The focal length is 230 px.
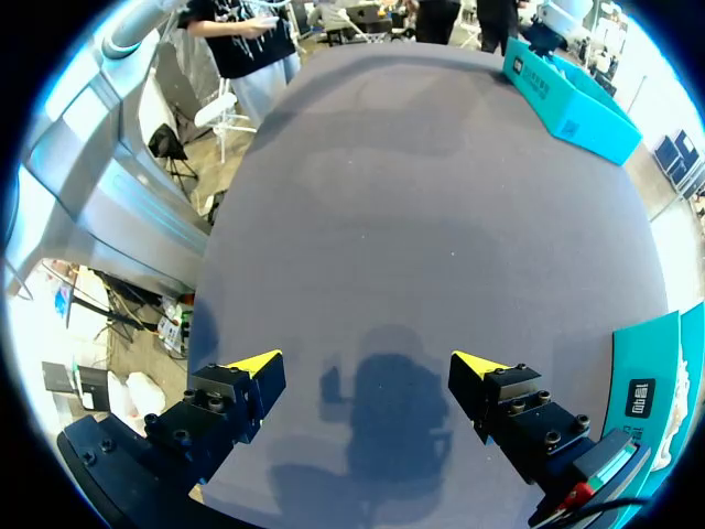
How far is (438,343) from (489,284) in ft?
0.298

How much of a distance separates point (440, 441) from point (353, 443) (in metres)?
0.096

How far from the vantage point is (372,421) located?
0.211m

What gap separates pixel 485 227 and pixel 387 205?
131mm

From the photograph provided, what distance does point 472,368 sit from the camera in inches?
3.45

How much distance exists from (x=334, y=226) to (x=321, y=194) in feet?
0.194

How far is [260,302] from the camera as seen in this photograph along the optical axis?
0.269m

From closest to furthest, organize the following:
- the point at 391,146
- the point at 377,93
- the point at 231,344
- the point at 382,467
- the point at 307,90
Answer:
the point at 382,467 → the point at 231,344 → the point at 391,146 → the point at 377,93 → the point at 307,90

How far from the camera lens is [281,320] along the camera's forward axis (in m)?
0.258

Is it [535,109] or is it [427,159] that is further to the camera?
[535,109]

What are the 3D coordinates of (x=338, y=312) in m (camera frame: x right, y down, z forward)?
(-0.033, 0.046, 0.255)

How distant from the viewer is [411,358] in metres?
0.230

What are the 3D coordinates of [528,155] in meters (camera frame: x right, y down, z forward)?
(0.285, -0.205, 0.302)

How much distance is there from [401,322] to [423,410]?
102mm

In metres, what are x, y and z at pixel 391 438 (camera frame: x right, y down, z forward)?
(0.026, 0.180, 0.203)

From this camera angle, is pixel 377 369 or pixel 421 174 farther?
pixel 421 174

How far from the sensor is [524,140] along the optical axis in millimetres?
315

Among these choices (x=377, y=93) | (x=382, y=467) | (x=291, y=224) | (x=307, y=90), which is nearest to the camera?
(x=382, y=467)

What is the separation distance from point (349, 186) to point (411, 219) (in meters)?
0.100

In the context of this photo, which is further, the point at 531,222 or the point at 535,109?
the point at 535,109

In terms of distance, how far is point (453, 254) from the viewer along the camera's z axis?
262 millimetres

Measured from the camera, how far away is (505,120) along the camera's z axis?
337mm

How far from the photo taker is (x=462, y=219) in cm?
27.5
